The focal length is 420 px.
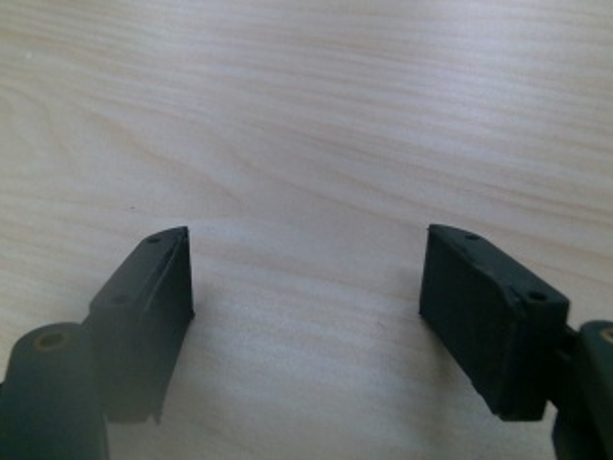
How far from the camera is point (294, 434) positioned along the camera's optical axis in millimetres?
94

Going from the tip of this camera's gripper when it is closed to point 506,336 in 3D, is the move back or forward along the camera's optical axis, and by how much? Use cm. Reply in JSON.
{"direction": "back", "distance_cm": 4.4}

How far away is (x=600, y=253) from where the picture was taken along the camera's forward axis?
12.5 centimetres

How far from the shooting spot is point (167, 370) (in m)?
0.08

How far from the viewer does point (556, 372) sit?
69 millimetres

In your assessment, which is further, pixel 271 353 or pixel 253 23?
pixel 253 23

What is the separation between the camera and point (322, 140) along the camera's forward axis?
141mm

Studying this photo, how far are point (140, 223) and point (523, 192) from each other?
0.12 metres

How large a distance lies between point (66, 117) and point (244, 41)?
0.07 meters

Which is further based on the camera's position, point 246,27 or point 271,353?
point 246,27

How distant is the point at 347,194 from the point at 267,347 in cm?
5.3

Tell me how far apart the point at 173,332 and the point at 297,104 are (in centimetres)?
9.8

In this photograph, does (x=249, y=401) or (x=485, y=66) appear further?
(x=485, y=66)

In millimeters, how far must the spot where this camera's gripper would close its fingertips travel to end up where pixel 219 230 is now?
27

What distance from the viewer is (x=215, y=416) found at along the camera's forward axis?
95mm

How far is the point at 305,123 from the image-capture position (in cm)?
14.5

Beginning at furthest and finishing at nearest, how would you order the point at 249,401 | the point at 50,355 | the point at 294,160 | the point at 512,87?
1. the point at 512,87
2. the point at 294,160
3. the point at 249,401
4. the point at 50,355

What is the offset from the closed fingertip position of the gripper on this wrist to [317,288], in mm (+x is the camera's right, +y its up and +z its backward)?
(3, -9, -1)

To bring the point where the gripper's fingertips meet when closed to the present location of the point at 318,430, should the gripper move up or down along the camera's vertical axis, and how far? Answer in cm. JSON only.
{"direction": "down", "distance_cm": 3.9}

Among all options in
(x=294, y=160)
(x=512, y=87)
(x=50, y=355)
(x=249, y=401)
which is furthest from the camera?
(x=512, y=87)

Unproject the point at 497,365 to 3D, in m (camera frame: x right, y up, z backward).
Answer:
(0.031, -0.022, -0.072)

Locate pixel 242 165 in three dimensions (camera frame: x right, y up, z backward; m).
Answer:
(-0.021, 0.021, -0.134)

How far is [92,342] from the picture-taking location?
62mm

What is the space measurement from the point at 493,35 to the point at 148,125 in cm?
14.1

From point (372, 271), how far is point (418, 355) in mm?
25

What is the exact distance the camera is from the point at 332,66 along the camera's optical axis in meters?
0.16

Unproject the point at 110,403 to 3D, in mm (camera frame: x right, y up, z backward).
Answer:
(-32, -28, -65)
